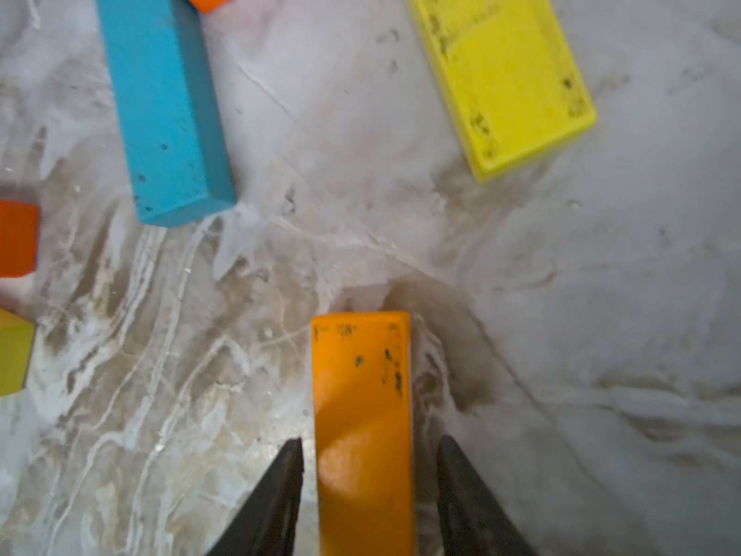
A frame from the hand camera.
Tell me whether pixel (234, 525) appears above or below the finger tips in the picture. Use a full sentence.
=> In the picture, pixel (234, 525) is below the finger tips.
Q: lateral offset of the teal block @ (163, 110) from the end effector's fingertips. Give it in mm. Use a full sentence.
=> The left/right gap between the gripper fingers and the teal block @ (163, 110) measures 68 millimeters to the left.
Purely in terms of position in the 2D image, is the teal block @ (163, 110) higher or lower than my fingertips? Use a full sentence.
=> In the 2D image, the teal block @ (163, 110) appears higher than the fingertips.
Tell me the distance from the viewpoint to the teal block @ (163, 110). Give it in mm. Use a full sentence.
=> Measured from the camera, the teal block @ (163, 110) is 100 millimeters away.
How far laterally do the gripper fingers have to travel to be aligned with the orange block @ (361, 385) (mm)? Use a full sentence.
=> Lining my fingers up with the orange block @ (361, 385) takes a sideways move of 3 millimeters to the left.
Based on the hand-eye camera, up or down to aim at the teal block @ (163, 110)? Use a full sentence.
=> As shown by the wrist cam, the gripper reaches the teal block @ (163, 110) in aim by moving up.
